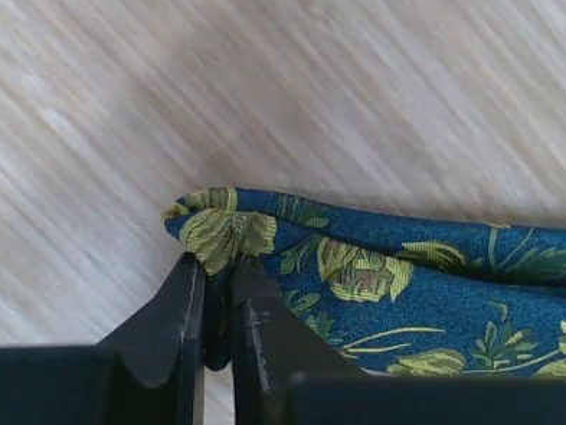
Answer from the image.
Q: Report the depth value at the spot at pixel [13, 231]. Measure in m.
A: approximately 0.148 metres
Q: I need to know which is nearer the camera, the spot at pixel [190, 225] or the spot at pixel [559, 323].
A: the spot at pixel [190, 225]
Q: Which is closer to the camera if you compare the spot at pixel [18, 141] and the spot at pixel [177, 285]?
A: the spot at pixel [177, 285]
Q: Estimate how far the spot at pixel [13, 231] lies from the spot at pixel [190, 225] in the physical scene. Measure in m.
A: approximately 0.053 metres
Q: Length of the straight line joining the spot at pixel [177, 285] and the spot at pixel [20, 209]? Measure in m.
A: approximately 0.058 metres
Q: Tell me how far it is between the spot at pixel [180, 262] and the spot at pixel [18, 141]. Measure in m.
A: approximately 0.055 metres
Q: Please report the distance between the lens and the spot at pixel [180, 262]. Measure in m.
A: approximately 0.137 metres
